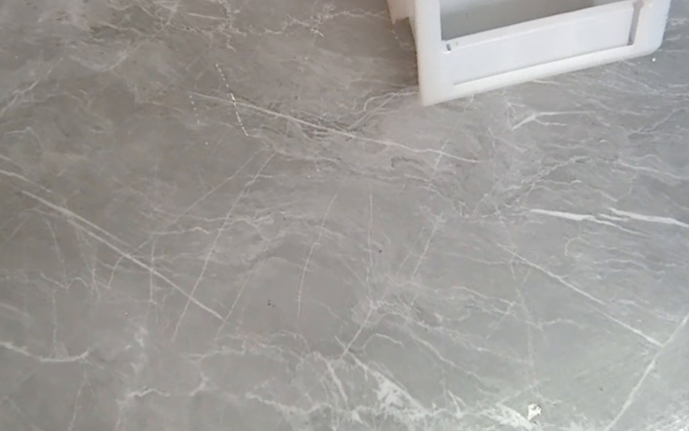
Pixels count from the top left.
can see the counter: yes
